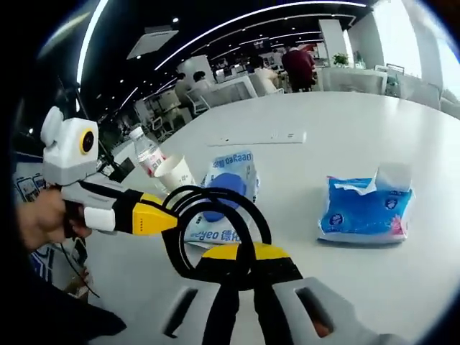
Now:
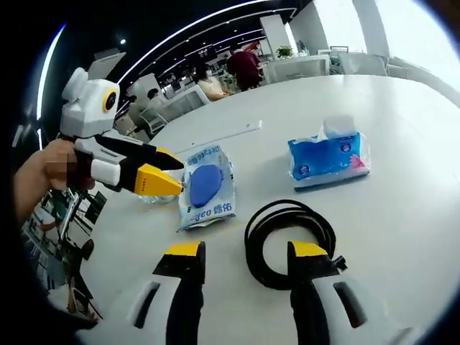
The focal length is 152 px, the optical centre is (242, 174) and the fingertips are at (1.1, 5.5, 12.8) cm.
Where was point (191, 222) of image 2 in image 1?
[194, 239]
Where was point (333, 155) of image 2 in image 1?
[375, 210]
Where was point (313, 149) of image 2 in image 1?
[355, 198]
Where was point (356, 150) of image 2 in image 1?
[400, 210]
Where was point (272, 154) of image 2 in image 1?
[309, 181]
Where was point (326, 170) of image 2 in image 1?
[360, 229]
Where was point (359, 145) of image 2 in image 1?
[406, 204]
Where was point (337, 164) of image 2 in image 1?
[375, 223]
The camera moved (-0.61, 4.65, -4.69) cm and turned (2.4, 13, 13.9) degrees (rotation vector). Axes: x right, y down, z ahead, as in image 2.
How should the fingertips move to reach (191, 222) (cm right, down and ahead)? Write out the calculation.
Same point in image 1: (194, 239)
Lens distortion: small
With the camera's turn undone = (194, 239) rotated by (-2.4, -13, -13.9) degrees = (172, 268)
Parallax in y = 268 - 222 = 46 px
Pixels from centre = 268 - 174 = 94 px
Depth = (focal length · move down - pixels from centre · move ahead) / parallax = (152 · 4.65 - 94 · (-4.69)) / 46 = (706.8 - (-440.86)) / 46 = 1147.66 / 46 = 24.9 cm
Right of the camera ≈ -9.1 cm
Down from the camera ≈ 8.6 cm
Offset = (right, down, depth) - fingertips = (-9.1, 8.6, 24.9) - (1.1, 5.5, 12.8) = (-10.2, 3.1, 12.1) cm
Between the fingers? no
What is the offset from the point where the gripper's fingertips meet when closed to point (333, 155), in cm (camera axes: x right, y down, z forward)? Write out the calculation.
Same point in image 1: (375, 210)
Lens distortion: too large to triangulate
Depth ≈ 21.0 cm
Right of the camera ≈ 14.6 cm
Down from the camera ≈ -3.0 cm
Offset = (right, down, depth) - fingertips = (14.6, -3.0, 21.0) - (1.1, 5.5, 12.8) = (13.5, -8.5, 8.2) cm
Between the fingers? no
